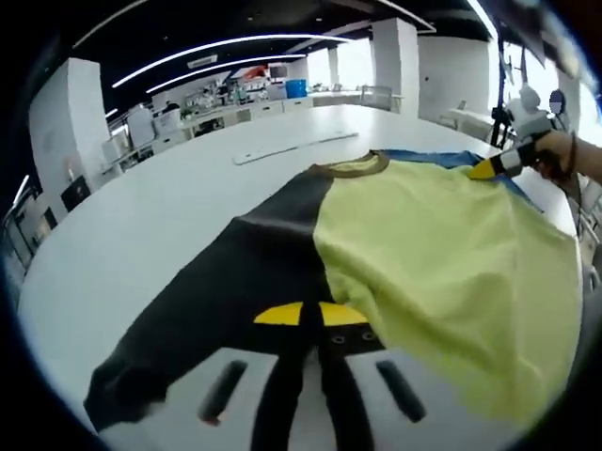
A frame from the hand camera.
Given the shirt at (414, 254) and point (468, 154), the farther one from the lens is point (468, 154).
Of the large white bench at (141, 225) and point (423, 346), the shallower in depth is point (423, 346).
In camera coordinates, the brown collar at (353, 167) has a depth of 27.7 cm.
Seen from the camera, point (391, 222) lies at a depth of 18.2 cm.
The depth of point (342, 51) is 429.5 cm.
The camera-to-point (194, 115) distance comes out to 380.8 cm.
